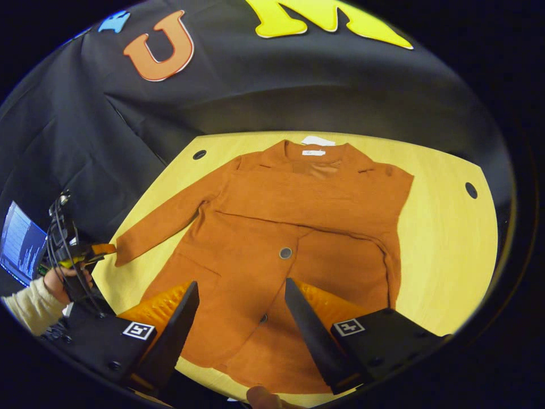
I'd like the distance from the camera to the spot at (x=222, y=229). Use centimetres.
33.9 centimetres
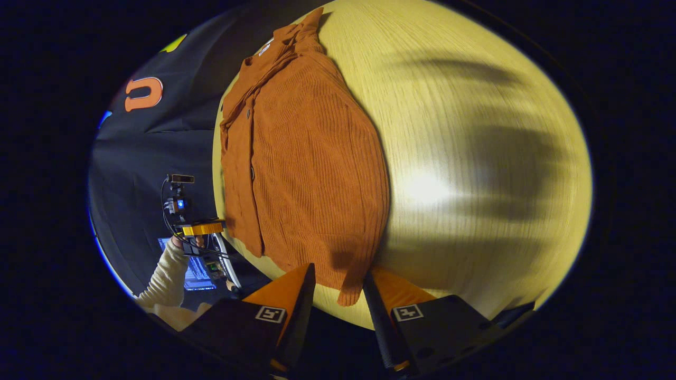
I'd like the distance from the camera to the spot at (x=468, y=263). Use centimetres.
8.2 centimetres
